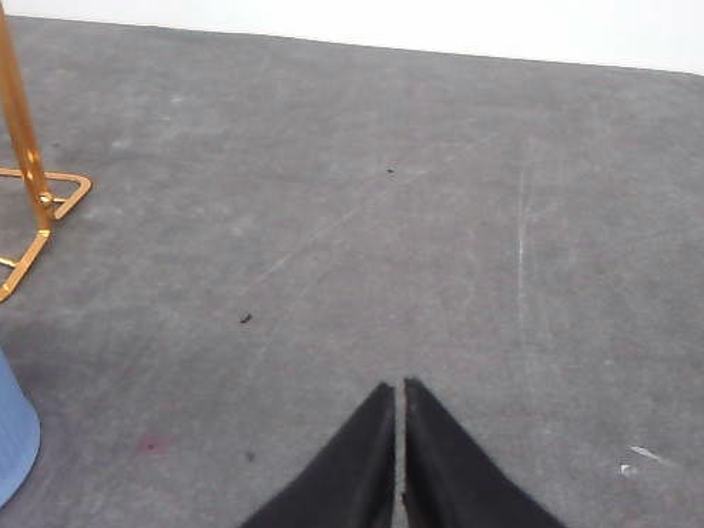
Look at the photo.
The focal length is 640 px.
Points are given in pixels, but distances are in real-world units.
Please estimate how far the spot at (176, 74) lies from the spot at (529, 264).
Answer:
Estimated: 368 mm.
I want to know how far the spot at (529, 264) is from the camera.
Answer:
It's roughly 363 mm from the lens.
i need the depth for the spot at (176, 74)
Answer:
Around 571 mm.
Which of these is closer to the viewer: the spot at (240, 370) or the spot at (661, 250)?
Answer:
I'd say the spot at (240, 370).
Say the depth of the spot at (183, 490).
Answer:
Close to 237 mm.
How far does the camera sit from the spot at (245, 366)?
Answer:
About 289 mm from the camera.
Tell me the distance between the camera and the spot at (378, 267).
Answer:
354 mm, roughly.
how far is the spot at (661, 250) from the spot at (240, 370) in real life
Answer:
Around 263 mm, point to point.
